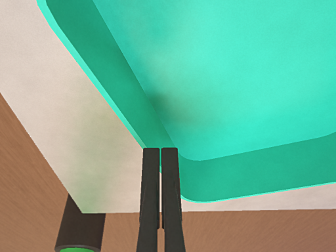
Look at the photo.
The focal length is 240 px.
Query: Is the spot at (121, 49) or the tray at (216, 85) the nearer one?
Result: Closer: the spot at (121, 49)
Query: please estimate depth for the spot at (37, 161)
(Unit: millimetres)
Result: Maybe 1395 millimetres.
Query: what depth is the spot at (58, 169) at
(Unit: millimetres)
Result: Looks like 277 millimetres.
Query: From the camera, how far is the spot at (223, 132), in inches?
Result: Roughly 8.9 inches from the viewpoint.
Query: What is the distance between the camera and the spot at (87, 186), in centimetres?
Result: Approximately 31.0 centimetres.
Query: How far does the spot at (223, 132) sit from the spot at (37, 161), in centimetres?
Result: Estimated: 143.1 centimetres.
